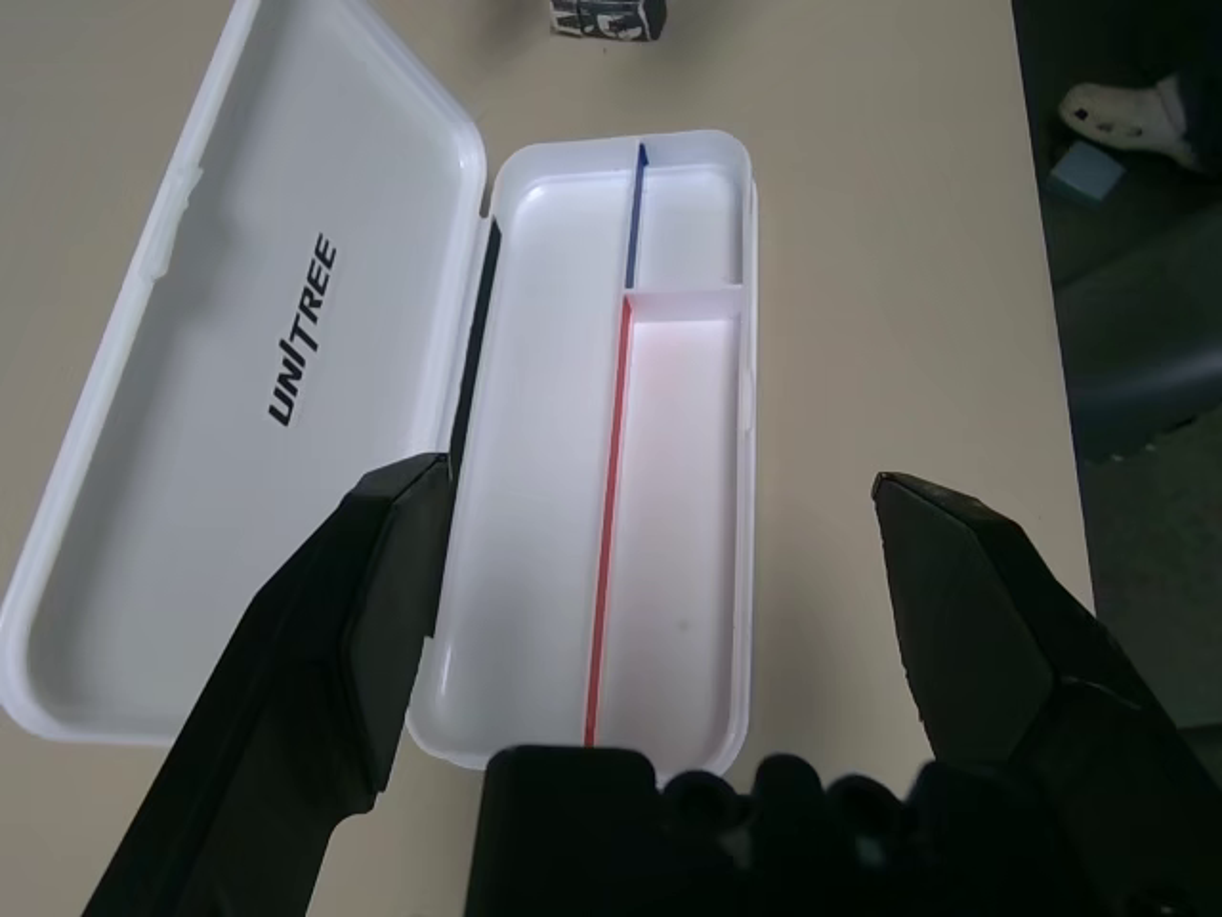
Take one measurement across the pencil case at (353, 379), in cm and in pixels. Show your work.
Actual size ≈ 15.6 cm
Endpoints: (96, 362), (753, 406)
Apparent size = √((753 − 96)² + (406 − 362)²) = 658 px
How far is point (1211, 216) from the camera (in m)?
0.35
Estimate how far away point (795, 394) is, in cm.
22.0
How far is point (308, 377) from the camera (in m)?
0.19
